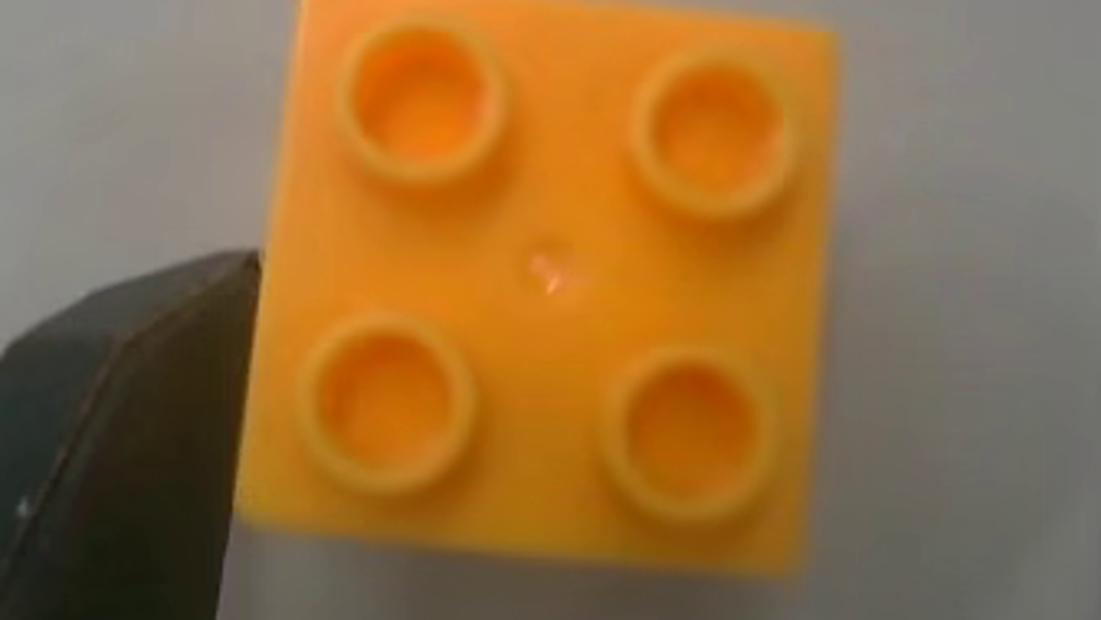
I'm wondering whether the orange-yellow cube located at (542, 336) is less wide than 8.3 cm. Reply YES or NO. YES
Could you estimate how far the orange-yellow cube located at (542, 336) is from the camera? 79 mm
